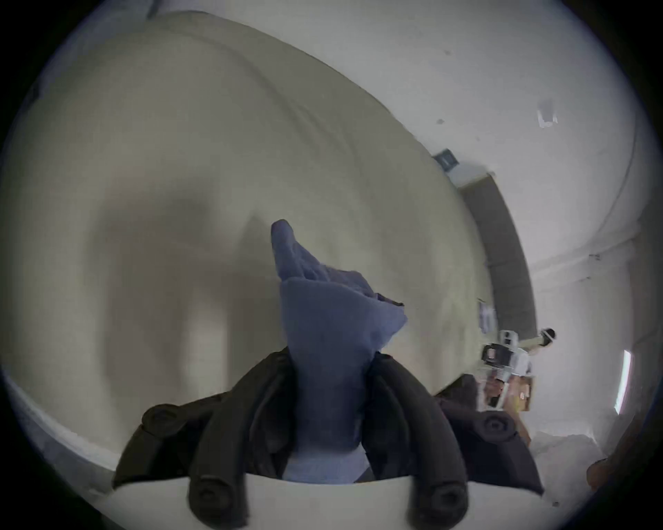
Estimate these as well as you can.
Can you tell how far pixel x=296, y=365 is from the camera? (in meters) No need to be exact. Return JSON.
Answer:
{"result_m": 0.09}
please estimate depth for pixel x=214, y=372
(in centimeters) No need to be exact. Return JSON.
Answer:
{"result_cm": 13}
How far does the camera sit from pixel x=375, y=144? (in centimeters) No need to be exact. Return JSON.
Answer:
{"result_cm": 45}
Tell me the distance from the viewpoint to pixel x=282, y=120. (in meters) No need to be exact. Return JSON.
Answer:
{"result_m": 0.25}
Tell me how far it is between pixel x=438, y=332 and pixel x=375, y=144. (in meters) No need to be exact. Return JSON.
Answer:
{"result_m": 0.50}
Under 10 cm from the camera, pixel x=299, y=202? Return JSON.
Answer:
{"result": false}
